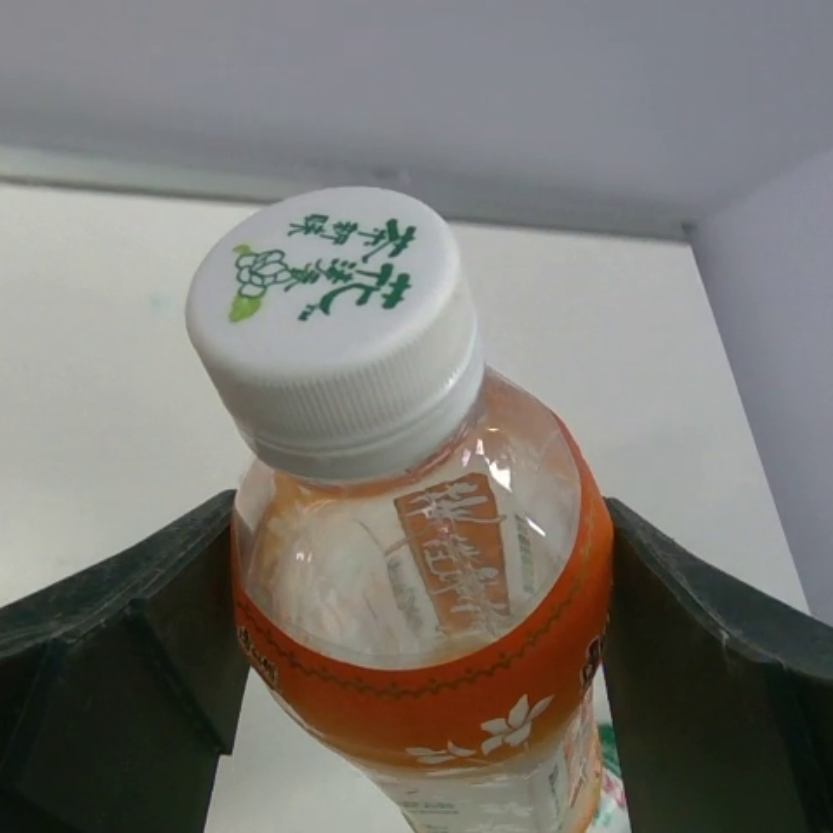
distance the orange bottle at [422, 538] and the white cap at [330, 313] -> That's roughly 3.5 centimeters.
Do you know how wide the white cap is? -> 3.3 centimeters, roughly.
